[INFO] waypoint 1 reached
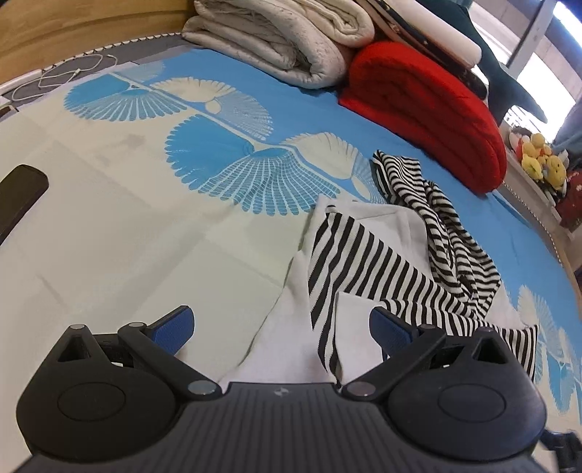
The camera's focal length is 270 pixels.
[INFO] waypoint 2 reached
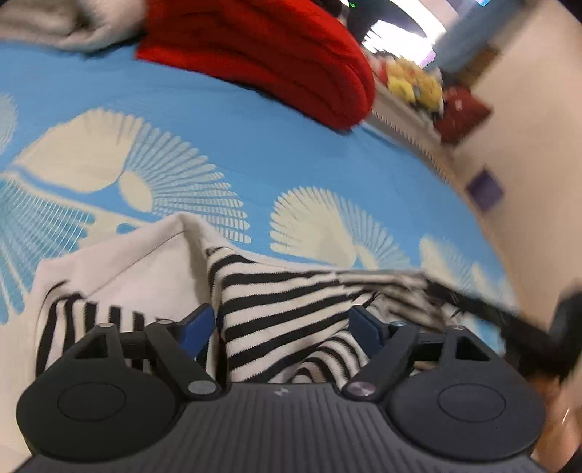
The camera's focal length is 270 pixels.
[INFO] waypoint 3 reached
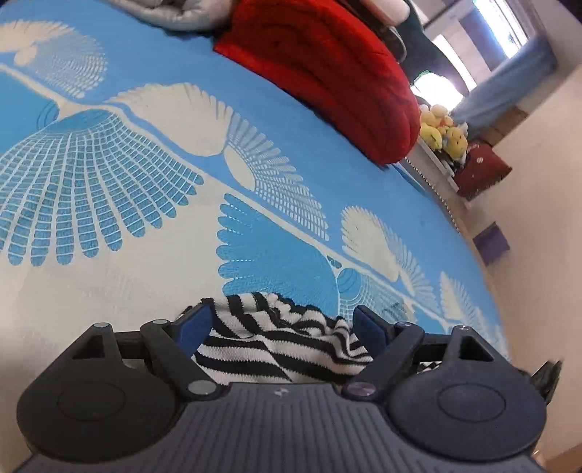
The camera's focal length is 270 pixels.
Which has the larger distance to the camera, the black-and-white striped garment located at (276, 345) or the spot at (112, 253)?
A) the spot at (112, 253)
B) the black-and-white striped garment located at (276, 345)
B
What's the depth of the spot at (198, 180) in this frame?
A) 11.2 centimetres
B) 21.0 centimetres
B
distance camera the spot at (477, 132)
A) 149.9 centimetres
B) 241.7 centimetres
A
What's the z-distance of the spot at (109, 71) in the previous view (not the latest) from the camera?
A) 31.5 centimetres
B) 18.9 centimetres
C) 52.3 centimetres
A
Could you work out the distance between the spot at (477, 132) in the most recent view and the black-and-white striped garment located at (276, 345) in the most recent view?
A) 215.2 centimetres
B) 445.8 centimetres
A
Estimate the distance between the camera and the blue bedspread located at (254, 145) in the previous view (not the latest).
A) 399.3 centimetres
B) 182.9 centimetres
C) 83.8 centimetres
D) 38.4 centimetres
D
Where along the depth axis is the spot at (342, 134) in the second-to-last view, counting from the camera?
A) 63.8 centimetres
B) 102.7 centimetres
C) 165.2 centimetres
A
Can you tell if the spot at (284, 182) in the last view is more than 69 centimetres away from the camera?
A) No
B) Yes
A
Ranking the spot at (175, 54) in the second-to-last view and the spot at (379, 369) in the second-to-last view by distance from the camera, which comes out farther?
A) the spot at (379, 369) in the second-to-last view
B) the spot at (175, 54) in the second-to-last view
B
